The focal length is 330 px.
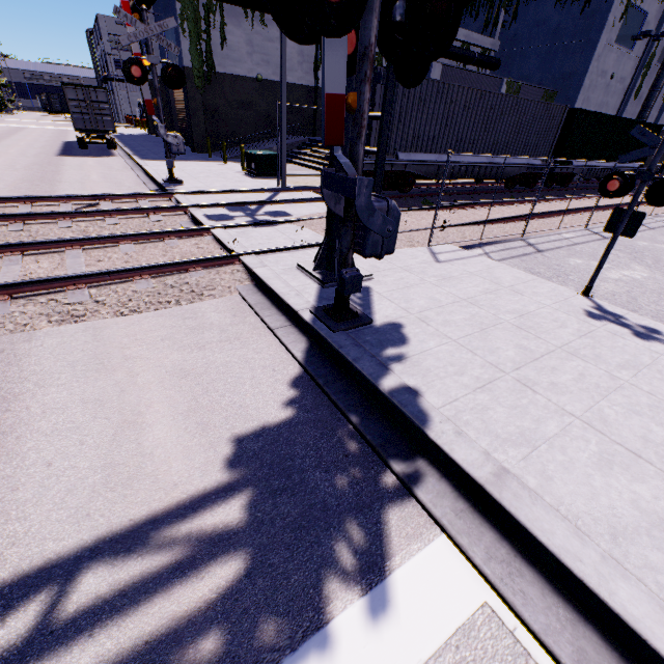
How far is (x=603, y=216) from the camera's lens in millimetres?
14078

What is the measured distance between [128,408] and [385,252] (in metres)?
3.52

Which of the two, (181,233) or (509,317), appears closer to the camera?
(509,317)

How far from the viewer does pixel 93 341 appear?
14.5ft

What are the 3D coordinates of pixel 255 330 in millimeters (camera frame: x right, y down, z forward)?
(-1139, -23, 4961)

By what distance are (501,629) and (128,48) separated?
3308 inches

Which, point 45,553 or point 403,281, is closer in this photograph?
point 45,553

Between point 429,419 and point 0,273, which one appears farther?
point 0,273

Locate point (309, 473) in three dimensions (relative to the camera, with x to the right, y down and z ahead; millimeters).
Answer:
(-201, 1279, 2998)

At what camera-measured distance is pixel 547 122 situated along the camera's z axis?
16.6 m

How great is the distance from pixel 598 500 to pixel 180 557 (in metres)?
3.26

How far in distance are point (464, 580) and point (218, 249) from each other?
7101 millimetres

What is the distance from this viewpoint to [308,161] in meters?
21.9

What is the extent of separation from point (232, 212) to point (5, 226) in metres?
5.25

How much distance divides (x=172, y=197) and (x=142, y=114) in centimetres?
5865

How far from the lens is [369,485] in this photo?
9.66 feet

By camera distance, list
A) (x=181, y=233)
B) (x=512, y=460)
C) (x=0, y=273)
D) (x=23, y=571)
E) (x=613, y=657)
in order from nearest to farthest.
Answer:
(x=613, y=657), (x=23, y=571), (x=512, y=460), (x=0, y=273), (x=181, y=233)

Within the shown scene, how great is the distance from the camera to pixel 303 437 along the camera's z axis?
3.34 m

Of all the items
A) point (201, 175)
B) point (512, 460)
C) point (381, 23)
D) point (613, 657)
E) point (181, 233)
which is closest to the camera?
point (613, 657)

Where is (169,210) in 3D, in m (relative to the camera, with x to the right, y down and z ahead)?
(-4.68, -3.52, 9.58)

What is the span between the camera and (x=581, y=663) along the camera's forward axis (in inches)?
77.9

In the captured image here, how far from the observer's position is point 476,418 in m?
3.37

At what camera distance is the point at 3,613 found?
6.66 ft
